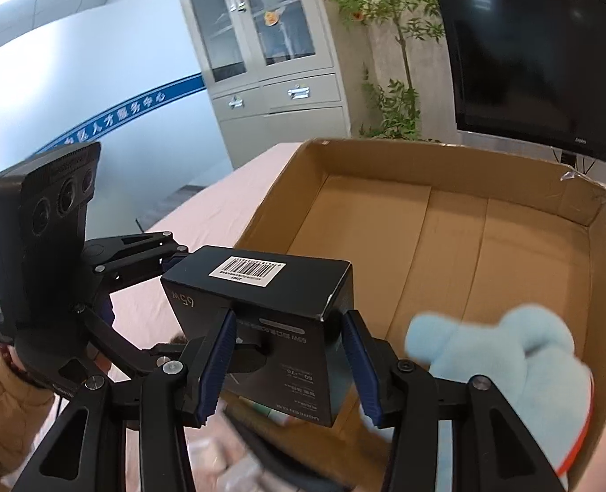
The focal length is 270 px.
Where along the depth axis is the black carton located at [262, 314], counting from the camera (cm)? 11.1
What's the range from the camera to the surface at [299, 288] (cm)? 11.6
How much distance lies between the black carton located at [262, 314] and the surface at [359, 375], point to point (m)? 0.047
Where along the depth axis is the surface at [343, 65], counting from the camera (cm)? 79.2
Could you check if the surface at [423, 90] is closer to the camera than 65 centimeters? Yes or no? no
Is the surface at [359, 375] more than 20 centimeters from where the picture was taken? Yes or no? no
